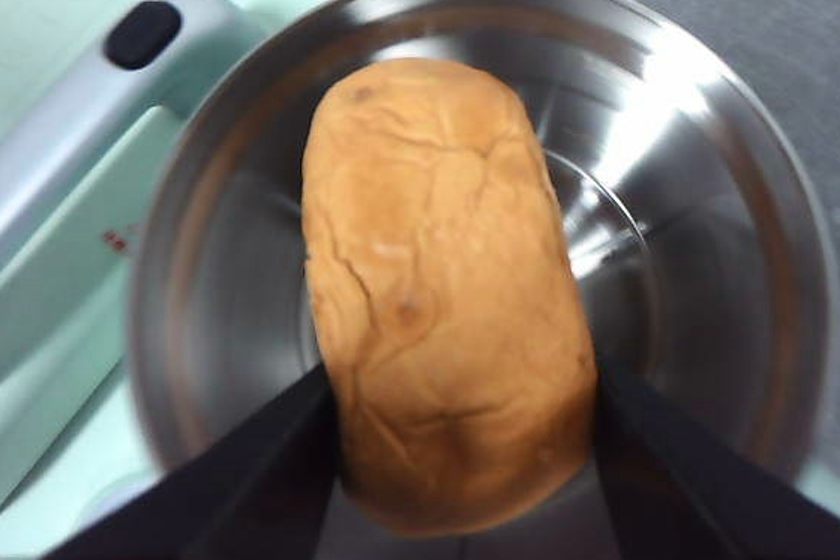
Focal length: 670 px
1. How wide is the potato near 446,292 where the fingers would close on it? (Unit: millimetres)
Width-wise, the potato near 446,292 comes in at 43 mm.
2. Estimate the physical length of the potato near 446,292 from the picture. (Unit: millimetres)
Tip to tip, the potato near 446,292 measures about 83 mm.
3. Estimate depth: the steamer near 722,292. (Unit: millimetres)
From the lens, the steamer near 722,292 is about 162 mm away.
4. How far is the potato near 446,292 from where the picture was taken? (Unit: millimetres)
The estimated depth of the potato near 446,292 from the camera is 105 mm.
